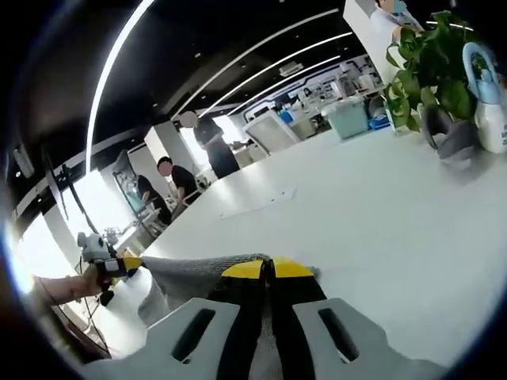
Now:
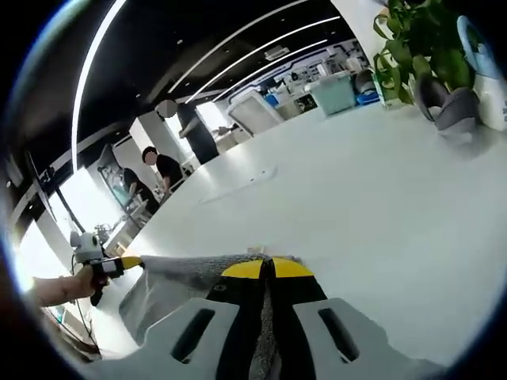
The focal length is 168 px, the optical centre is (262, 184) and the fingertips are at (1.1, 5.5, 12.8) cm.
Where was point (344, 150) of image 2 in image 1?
[357, 176]
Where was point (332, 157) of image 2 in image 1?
[347, 182]
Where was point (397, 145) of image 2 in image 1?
[403, 172]
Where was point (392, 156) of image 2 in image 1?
[398, 183]
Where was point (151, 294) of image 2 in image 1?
[169, 299]
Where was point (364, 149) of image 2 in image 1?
[374, 175]
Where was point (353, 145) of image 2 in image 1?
[365, 171]
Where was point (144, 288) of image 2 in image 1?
[159, 293]
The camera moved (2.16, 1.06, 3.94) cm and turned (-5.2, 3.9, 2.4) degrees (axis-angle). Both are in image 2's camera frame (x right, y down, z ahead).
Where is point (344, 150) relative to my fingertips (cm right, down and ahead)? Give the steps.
In image 1: (357, 176)
Lens distortion: too large to triangulate
Depth ≈ 28.8 cm
Right of the camera ≈ 15.5 cm
Down from the camera ≈ -6.3 cm
Offset = (right, down, depth) − fingertips = (15.5, -6.3, 28.8) − (1.1, 5.5, 12.8) = (14.4, -11.8, 16.0) cm
Between the fingers? no
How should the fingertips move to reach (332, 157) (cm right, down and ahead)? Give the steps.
In image 1: (347, 182)
Lens distortion: small
Without the rotation = (347, 182) rotated by (5.2, -3.9, -2.4) degrees = (333, 164)
Disparity in y = 164 − 157 = 7 px, too small to triangulate
Depth ≈ 29.4 cm
Right of the camera ≈ 13.1 cm
Down from the camera ≈ -5.1 cm
Offset = (right, down, depth) − fingertips = (13.1, -5.1, 29.4) − (1.1, 5.5, 12.8) = (12.0, -10.6, 16.6) cm
Between the fingers? no
